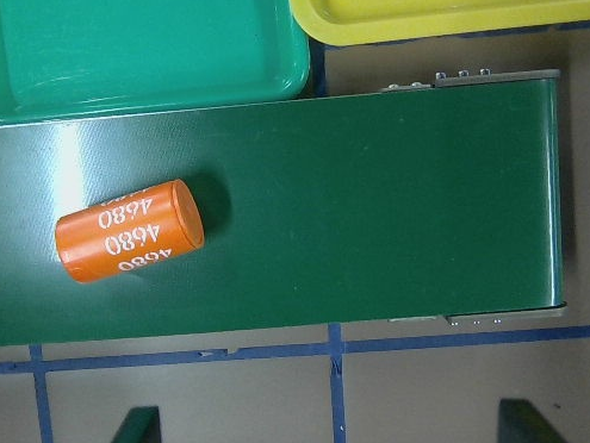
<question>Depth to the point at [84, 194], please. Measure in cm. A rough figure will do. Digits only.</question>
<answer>37</answer>
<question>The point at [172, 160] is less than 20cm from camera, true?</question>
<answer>no</answer>
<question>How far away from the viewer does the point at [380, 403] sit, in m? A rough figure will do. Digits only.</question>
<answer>0.45</answer>
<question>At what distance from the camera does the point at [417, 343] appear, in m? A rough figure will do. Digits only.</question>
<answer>0.45</answer>
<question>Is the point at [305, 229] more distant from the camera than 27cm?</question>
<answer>yes</answer>
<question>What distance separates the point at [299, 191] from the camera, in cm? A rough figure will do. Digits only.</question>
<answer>36</answer>
